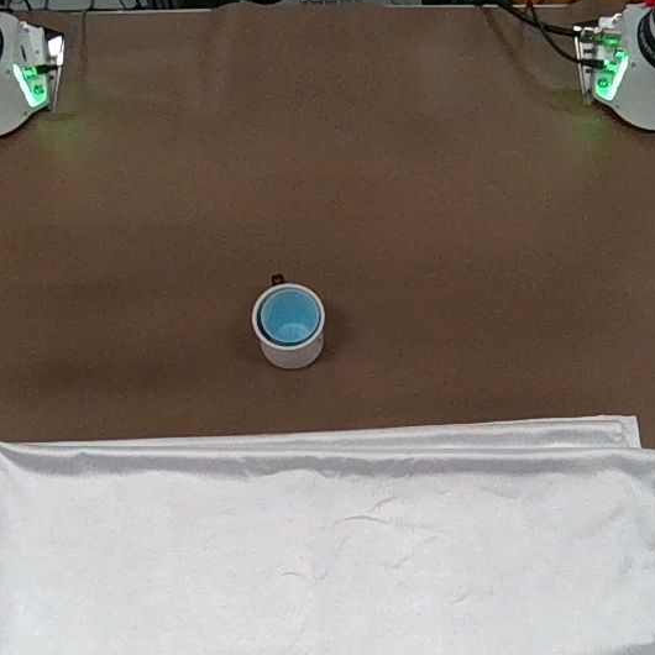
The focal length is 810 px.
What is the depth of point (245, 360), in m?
1.144
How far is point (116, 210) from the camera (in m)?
1.231
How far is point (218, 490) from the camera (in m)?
1.075
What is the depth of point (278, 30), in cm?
132.5
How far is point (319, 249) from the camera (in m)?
1.202
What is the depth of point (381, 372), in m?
1.135
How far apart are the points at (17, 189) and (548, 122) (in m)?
0.825
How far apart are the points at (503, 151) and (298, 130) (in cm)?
31.8
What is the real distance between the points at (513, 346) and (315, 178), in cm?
38.9
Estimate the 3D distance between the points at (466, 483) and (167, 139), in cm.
70.4
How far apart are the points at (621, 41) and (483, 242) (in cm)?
38.8
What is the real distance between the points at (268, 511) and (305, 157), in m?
0.544
